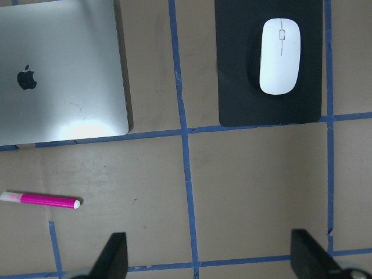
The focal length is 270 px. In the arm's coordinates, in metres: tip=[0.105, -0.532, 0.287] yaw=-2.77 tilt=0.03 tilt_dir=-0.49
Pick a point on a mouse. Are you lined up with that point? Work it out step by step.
Mouse: at (279, 55)
Where the gripper would land: (198, 158)
Gap right in the picture ≈ 0.124 m
Gap up in the picture ≈ 0.158 m
Picture right, in the arm's axes = (cos(yaw), sin(yaw)) = (cos(-2.77), sin(-2.77)) = (-0.932, -0.363)
Picture up, in the arm's axes = (-sin(yaw), cos(yaw)) = (0.363, -0.932)
Move = gap right × picture right + gap up × picture up = 0.124 × (-0.932, -0.363) + 0.158 × (0.363, -0.932) = (-0.058, -0.192) m
New position = tip + move = (0.105, -0.532) + (-0.058, -0.192) = (0.047, -0.724) m
Length of the move = √((-0.058)² + (-0.192)²) = 0.201 m
Lined up (within 0.02 m)? 0.201 ≥ 0.02, so no
